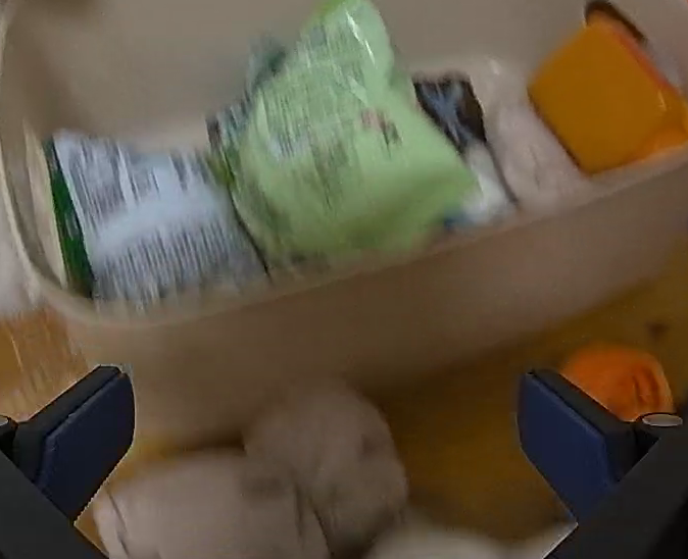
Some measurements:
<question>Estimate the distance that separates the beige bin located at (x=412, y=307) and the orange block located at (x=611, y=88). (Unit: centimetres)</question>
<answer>13.0</answer>
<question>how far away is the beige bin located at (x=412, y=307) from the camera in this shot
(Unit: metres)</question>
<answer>0.258</answer>
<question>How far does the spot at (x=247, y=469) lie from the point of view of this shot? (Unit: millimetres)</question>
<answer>245</answer>
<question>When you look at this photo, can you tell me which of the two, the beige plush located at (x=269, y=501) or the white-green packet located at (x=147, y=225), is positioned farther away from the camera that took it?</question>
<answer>white-green packet</answer>
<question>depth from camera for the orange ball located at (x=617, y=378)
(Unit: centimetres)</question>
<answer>30.6</answer>
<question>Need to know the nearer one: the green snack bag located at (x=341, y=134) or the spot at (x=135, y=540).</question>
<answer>spot at (x=135, y=540)</answer>
